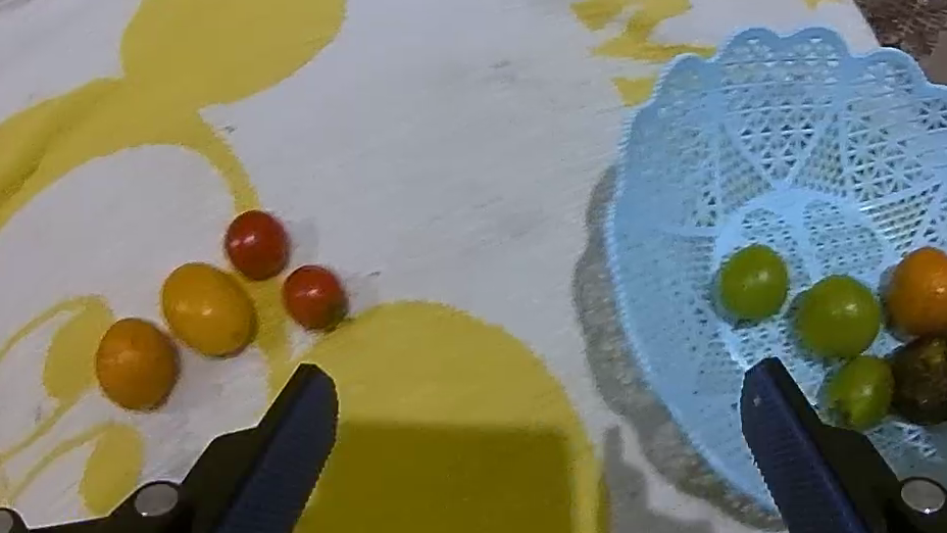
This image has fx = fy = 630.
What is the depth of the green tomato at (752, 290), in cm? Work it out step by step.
True span ≈ 3.0 cm
Edges: (752, 244), (752, 321)
Span in the image = 321 - 244 = 77 px
Distance = focal length * true span / span in the image = 630 * 3.0 / 77 = 24.5 cm
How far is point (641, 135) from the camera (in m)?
0.231
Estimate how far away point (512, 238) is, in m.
0.270
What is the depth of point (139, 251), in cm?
26.0
